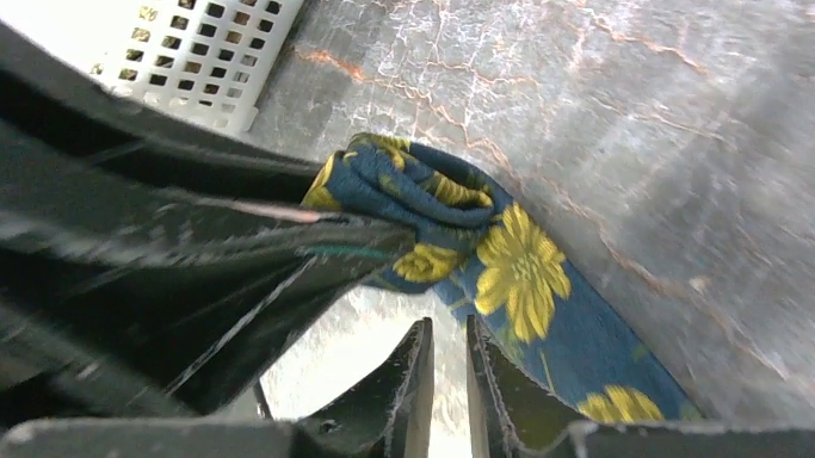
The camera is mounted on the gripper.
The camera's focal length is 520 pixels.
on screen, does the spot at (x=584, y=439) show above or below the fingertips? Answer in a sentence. The spot at (x=584, y=439) appears below the fingertips in the photo.
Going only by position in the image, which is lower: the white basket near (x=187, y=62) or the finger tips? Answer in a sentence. In the image, the finger tips appear lower than the white basket near (x=187, y=62).
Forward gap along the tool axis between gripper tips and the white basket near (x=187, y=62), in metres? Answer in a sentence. Projected onto the approach axis, the distance from the fingertips to the white basket near (x=187, y=62) comes to 0.154 metres.
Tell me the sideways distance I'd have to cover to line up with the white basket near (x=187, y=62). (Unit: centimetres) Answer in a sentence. To be in line with the white basket near (x=187, y=62), the fingertips should slide 12.8 centimetres to the left.
